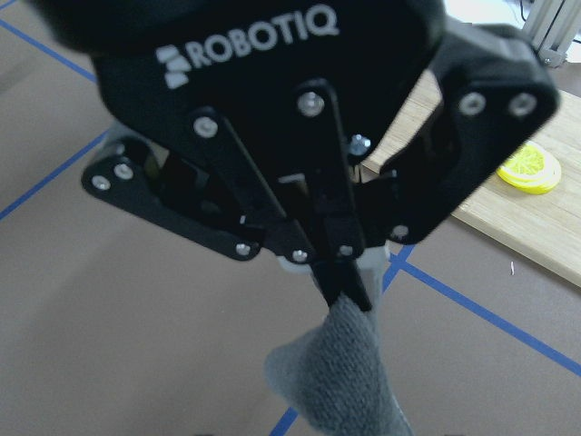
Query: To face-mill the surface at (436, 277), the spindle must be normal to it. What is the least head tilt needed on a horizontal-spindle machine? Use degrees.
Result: 90 degrees
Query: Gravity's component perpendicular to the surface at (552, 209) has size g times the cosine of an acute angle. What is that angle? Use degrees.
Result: 1 degree
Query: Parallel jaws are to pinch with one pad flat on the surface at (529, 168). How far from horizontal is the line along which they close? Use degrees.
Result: 89 degrees
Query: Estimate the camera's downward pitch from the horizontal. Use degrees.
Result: 58 degrees
